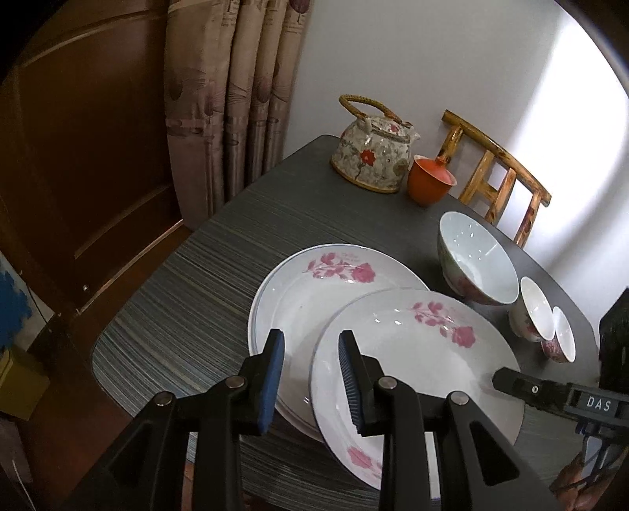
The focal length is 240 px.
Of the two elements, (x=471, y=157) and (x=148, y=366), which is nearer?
(x=148, y=366)

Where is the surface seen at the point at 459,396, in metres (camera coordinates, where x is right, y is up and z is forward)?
(0.050, -0.042, 0.061)

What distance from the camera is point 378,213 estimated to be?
33.5 centimetres

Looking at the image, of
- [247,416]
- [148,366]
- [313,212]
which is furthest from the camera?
[313,212]

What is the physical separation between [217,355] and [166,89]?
26.79 inches

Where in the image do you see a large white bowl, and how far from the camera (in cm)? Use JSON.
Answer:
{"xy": [477, 258], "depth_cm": 29.3}

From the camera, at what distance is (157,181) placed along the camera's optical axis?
645mm

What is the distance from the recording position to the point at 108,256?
0.599 metres

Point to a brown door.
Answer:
[91,157]

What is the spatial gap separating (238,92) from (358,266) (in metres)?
0.587

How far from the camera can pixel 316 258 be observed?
0.215m

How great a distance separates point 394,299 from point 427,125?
1.995 feet

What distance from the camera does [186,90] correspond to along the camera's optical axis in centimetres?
41.9

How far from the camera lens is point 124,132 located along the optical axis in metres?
0.424

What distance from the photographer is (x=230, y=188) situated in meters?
0.737

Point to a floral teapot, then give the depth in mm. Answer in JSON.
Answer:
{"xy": [372, 153], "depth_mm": 322}

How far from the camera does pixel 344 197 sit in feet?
1.110

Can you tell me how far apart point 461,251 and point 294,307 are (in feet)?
0.858

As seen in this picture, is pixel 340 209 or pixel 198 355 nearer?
pixel 198 355

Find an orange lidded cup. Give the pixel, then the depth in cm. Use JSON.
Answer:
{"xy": [430, 181], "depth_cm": 33.1}

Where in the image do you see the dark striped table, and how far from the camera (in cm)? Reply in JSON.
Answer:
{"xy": [196, 283], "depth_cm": 20.5}

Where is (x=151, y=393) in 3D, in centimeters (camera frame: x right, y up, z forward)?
(-12.2, -9.4, 14.0)
